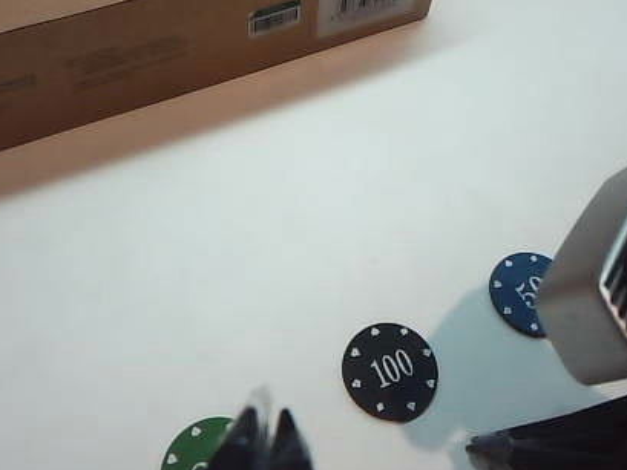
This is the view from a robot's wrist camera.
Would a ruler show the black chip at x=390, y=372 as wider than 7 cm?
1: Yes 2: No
2
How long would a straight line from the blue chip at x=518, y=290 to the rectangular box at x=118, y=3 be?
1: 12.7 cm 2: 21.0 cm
2
